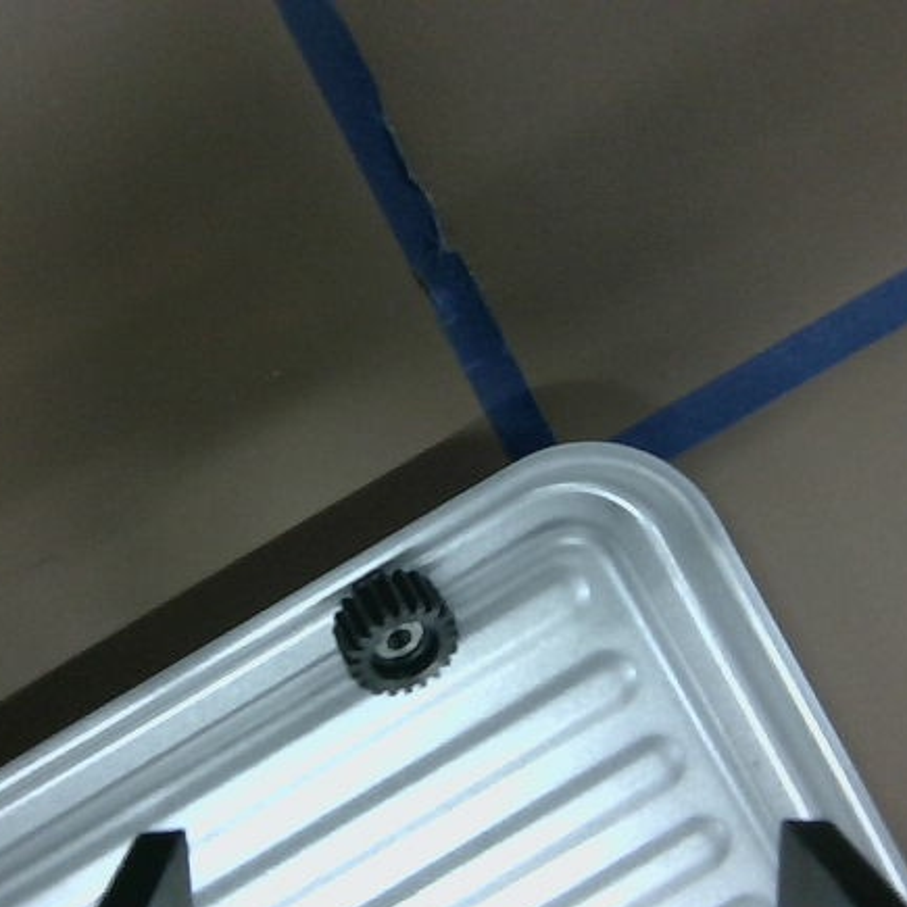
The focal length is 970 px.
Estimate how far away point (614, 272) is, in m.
0.191
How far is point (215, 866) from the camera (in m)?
0.193
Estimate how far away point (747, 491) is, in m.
0.197
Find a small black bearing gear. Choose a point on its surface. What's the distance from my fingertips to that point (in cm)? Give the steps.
Where the fingertips would meet: at (477, 849), depth ≈ 16.0 cm
Small black bearing gear: at (395, 626), depth ≈ 17.4 cm
Ahead = object depth - fingertip depth = 17.4 - 16.0 = 1.4 cm
Right of the fingertips ≈ -1.4 cm
Down from the fingertips ≈ -3.5 cm
Straight-line distance = √(ahead² + right² + down²) = √(1.4² + (-1.4)² + (-3.5)²) = 4.0 cm
